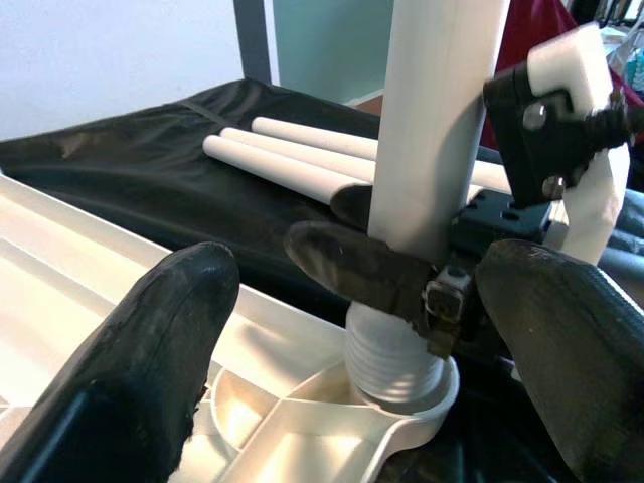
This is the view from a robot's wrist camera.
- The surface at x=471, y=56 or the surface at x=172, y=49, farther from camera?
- The surface at x=172, y=49.
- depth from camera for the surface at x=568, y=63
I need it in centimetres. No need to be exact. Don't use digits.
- Twelve centimetres.
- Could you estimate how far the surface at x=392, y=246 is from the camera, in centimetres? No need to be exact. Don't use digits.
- Seventeen centimetres.
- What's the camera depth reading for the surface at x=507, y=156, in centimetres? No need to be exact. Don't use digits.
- Fourteen centimetres.
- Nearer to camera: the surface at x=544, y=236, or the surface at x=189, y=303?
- The surface at x=189, y=303.
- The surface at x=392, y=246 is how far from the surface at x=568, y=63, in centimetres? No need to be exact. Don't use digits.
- Eight centimetres.
